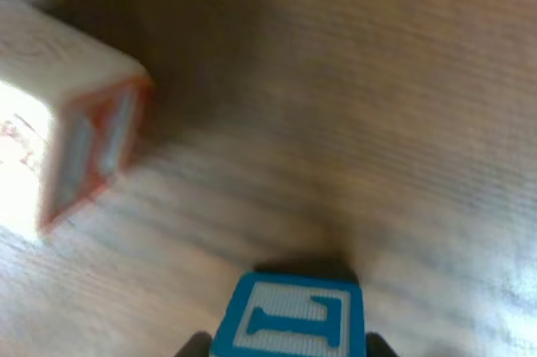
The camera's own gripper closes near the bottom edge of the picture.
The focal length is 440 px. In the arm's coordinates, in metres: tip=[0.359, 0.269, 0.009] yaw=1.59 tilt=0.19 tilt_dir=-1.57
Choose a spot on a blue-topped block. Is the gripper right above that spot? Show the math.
Blue-topped block: at (291, 326)
Spot straight below the gripper: (284, 355)
Gap right in the image: about 0.002 m
Gap up in the image: about 0.012 m
Image right, in the arm's axes = (cos(yaw), sin(yaw)) = (cos(1.59), sin(1.59)) = (-0.019, 1.000)
Image up, in the arm's axes = (-sin(yaw), cos(yaw)) = (-1.000, -0.019)
Move = gap right * image right + gap up * image up = 0.002 * (-0.019, 1.000) + 0.012 * (-1.000, -0.019) = (-0.012, 0.002) m
New position = tip + move = (0.359, 0.269) + (-0.012, 0.002) = (0.347, 0.271) m
Distance to move = sqrt((-0.012)^2 + 0.002^2) = 0.012 m
Lined up (within 0.02 m)? 0.012 < 0.02, so yes
